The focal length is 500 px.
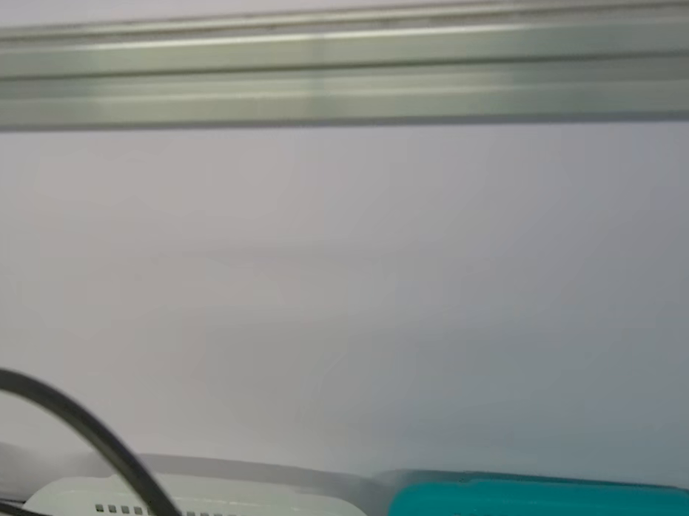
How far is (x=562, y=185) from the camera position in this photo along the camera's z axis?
25.7 cm

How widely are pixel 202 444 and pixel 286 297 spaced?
161 millimetres

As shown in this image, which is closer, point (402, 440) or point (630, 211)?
point (630, 211)

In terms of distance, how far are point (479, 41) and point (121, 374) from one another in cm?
27.9

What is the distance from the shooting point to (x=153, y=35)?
7.51 inches

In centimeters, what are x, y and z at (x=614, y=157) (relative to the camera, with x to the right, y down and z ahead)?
(10.8, -3.8, 25.1)

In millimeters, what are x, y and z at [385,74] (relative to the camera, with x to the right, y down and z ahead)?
(12, -63, 202)

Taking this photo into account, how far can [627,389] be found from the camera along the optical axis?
13.32 inches

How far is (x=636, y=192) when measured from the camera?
0.858 feet

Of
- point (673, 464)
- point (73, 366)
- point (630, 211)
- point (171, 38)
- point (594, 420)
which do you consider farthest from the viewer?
point (673, 464)

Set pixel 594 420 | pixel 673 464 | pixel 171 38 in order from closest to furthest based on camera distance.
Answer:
pixel 171 38 → pixel 594 420 → pixel 673 464

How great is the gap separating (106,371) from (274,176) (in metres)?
0.190

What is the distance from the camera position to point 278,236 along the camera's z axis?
0.265 metres

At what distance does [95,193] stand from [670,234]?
0.277 meters

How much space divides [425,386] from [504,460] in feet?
0.315

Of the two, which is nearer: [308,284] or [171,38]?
[171,38]

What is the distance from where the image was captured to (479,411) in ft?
1.141

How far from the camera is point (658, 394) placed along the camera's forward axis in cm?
34.1

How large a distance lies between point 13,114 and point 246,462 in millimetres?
292

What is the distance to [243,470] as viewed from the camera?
0.388 metres

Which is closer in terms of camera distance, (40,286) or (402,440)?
(40,286)

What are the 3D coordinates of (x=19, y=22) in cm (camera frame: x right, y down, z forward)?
(-14.0, -9.6, 19.8)

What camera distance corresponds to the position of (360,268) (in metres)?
0.279
